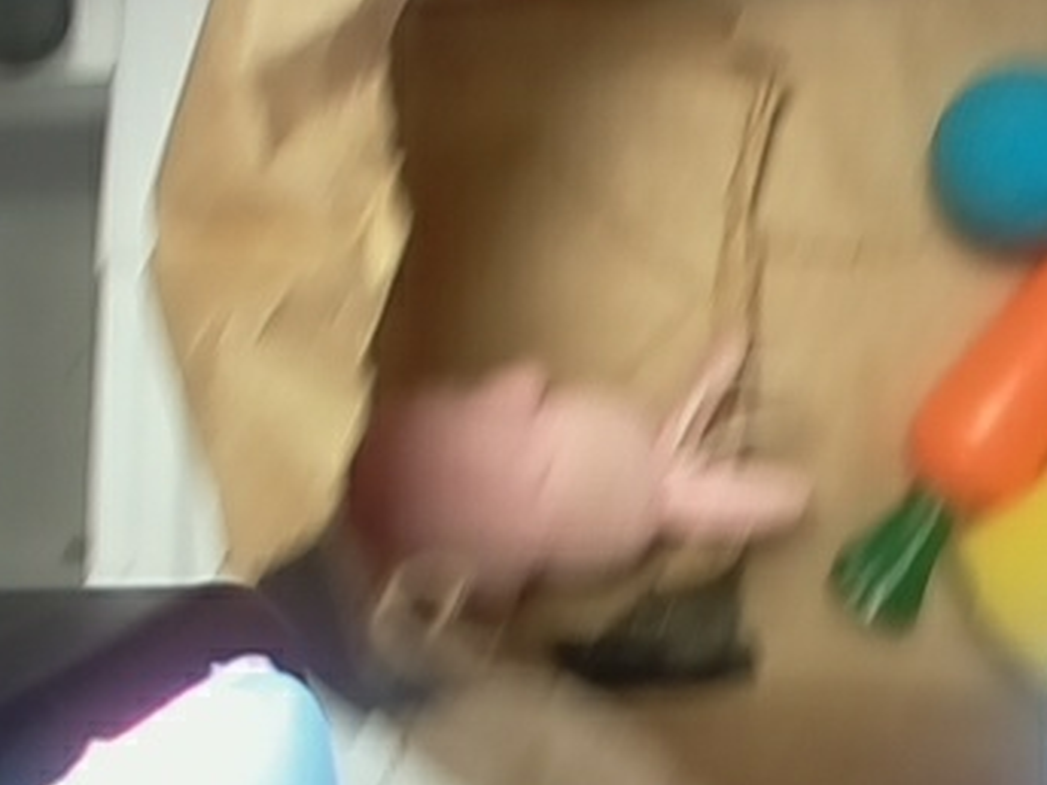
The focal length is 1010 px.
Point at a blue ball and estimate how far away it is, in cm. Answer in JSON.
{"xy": [1024, 159], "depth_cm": 20.6}
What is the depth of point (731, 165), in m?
0.241
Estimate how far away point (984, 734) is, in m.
0.210
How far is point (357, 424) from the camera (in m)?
0.132
